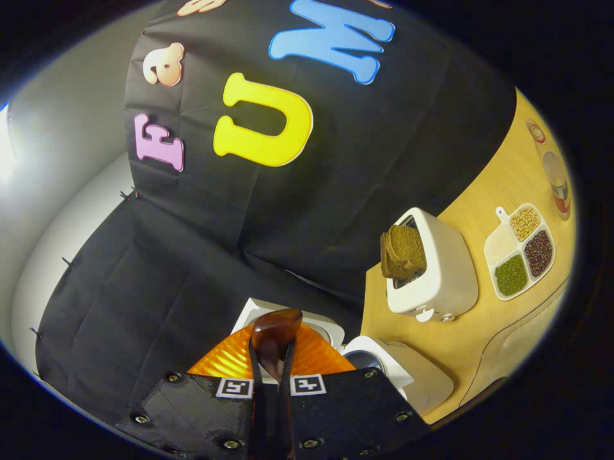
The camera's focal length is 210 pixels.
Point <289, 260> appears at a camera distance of 83.0 centimetres.
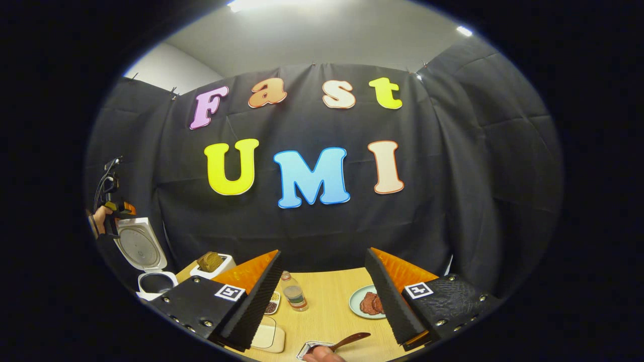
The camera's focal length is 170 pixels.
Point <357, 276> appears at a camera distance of 58.5 centimetres.
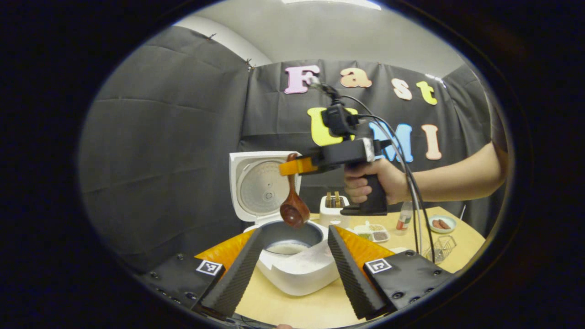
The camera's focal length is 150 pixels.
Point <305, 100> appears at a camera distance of 99.7 centimetres.
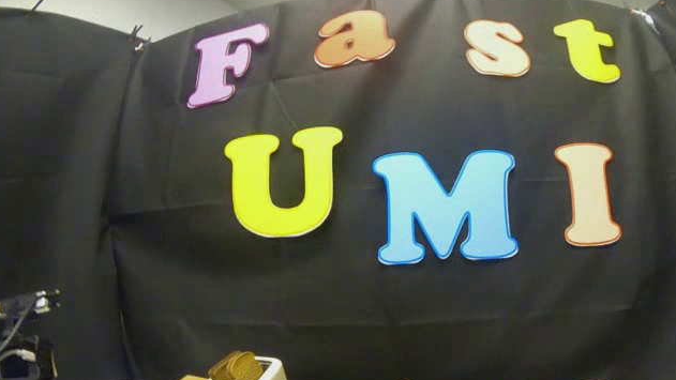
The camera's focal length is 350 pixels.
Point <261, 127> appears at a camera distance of 90.1 centimetres.
